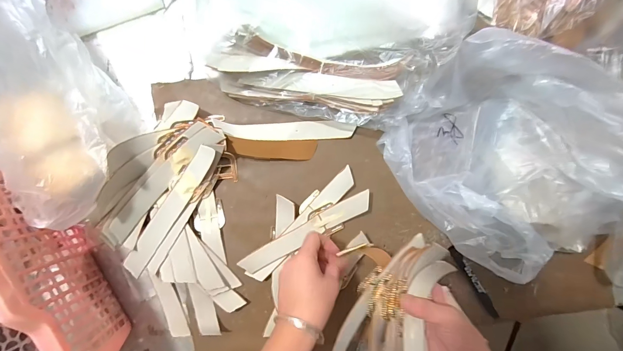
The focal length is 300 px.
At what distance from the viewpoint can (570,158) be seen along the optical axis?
41.5cm

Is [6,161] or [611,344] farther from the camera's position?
[611,344]

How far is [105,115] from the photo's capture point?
44.7 centimetres

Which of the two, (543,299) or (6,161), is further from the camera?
(543,299)

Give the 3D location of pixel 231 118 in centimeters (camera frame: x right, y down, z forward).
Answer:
(-13.0, -9.3, 48.9)

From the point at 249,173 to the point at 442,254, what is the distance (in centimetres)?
30.6

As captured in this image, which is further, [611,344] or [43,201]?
[611,344]

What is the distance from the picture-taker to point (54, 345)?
32.5cm

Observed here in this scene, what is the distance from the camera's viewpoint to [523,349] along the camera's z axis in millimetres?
1153

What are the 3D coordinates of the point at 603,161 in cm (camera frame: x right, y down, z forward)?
(37.0, -1.7, 38.1)

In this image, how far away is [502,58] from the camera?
1.366 feet

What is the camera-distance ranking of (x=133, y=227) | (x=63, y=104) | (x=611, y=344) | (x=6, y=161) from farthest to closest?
(x=611, y=344)
(x=133, y=227)
(x=63, y=104)
(x=6, y=161)

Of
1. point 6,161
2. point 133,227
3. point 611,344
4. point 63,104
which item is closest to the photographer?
point 6,161

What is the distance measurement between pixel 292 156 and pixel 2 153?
0.345 m

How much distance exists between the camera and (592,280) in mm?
485

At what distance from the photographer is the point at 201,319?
0.475 metres

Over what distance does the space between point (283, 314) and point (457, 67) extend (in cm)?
41.2

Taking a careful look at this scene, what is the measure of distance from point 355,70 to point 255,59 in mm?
147

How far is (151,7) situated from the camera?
0.483m

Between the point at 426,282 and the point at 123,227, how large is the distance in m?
0.415

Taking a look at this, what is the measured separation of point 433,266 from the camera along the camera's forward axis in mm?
333

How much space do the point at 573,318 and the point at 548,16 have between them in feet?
4.515

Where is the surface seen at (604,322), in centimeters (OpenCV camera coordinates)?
(116.7, 58.5, 119.8)
